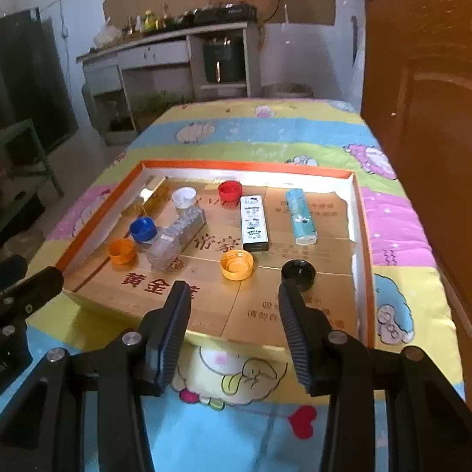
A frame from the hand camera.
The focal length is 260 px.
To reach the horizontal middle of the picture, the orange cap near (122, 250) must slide right.
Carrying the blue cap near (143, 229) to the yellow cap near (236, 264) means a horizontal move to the right in the frame.
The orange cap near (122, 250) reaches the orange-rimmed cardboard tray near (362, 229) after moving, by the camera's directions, 9.8 inches right, 1.0 inches up and 1.0 inches back.
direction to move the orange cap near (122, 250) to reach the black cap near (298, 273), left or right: right
